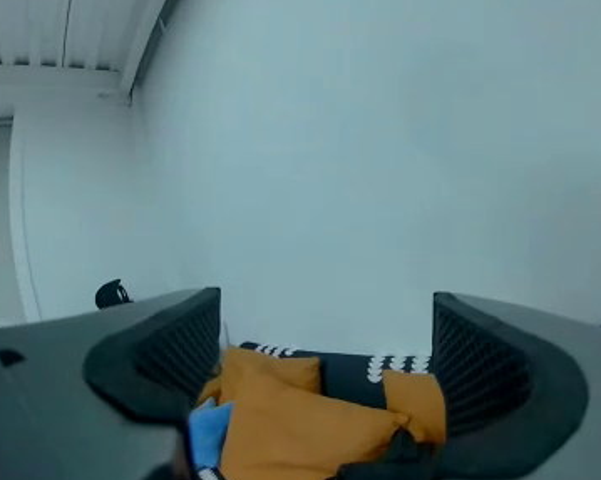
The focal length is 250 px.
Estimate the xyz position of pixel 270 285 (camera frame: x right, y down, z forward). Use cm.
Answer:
(-11.7, 17.6, 100.4)

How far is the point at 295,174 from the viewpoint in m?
0.779

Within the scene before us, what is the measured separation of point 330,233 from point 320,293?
0.696 ft

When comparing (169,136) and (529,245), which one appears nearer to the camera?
(529,245)

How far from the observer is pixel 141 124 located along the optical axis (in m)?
1.781

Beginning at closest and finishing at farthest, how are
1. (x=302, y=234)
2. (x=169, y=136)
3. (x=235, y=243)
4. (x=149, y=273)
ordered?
(x=302, y=234)
(x=235, y=243)
(x=169, y=136)
(x=149, y=273)

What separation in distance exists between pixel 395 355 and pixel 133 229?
1861 millimetres

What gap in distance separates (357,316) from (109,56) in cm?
246.5

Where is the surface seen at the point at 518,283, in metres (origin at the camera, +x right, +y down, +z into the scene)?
(0.443, 0.116, 0.432)

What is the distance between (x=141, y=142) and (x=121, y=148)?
168 millimetres

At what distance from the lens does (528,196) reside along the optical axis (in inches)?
14.88

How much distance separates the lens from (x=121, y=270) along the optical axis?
1.646 metres

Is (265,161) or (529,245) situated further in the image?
(265,161)

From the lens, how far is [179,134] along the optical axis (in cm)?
129.3

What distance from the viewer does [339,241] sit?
729mm

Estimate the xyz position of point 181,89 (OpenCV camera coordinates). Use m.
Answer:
(-0.700, -0.814, 1.200)

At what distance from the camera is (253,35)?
0.750 meters

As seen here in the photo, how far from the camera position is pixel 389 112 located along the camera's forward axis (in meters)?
0.523

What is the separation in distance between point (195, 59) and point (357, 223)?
1200 millimetres

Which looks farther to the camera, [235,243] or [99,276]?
[99,276]

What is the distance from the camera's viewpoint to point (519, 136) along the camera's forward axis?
355 mm

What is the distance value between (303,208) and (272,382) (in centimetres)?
52.1

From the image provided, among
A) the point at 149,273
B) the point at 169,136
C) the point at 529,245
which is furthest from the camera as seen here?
the point at 149,273
